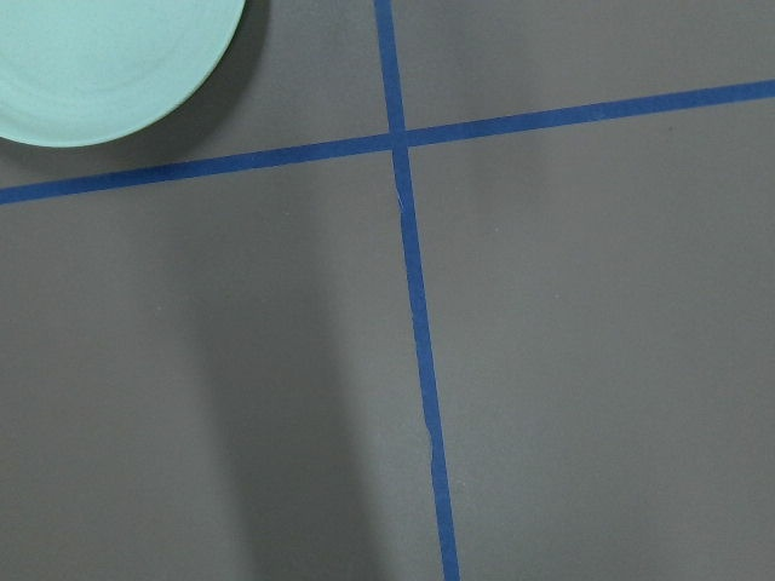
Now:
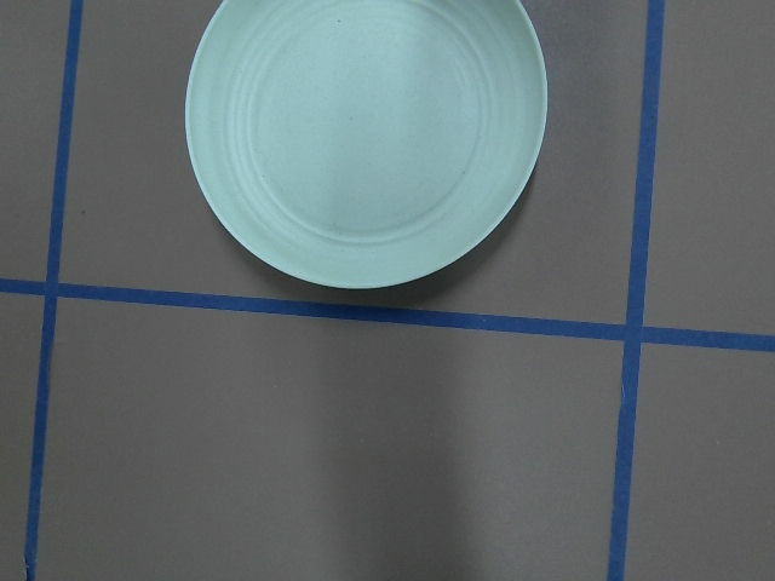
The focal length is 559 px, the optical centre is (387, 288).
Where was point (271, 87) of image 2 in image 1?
out of view
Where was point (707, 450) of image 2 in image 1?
[489, 239]
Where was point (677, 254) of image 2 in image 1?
[424, 51]
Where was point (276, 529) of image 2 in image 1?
[98, 416]
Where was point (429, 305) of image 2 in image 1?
[196, 155]
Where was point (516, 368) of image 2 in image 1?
[294, 200]
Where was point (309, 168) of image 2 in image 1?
[36, 34]
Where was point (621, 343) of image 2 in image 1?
[389, 152]
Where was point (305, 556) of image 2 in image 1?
[133, 434]
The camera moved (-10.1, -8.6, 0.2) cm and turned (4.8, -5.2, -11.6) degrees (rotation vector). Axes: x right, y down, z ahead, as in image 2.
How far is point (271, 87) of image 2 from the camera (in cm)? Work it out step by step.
Match in image 1: out of view, so can't triangulate
Depth by eye ≈ 38.0 cm
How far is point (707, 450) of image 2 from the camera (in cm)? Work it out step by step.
Match in image 1: (489, 239)
Lens distortion: small
Without the rotation = (489, 239) rotated by (-4.8, 5.2, 11.6) degrees = (545, 312)
Shift in x = 545 - 707 = -162 px
Pixels from centre = 545 - 387 = 158 px
Depth = (focal length × move right - pixels from centre × move ahead) / shift = (559 × (-10.1) - 158 × 0.2) / (-162) = (-5645.9 - 31.6) / (-162) = -5677.5 / (-162) = 35.0 cm
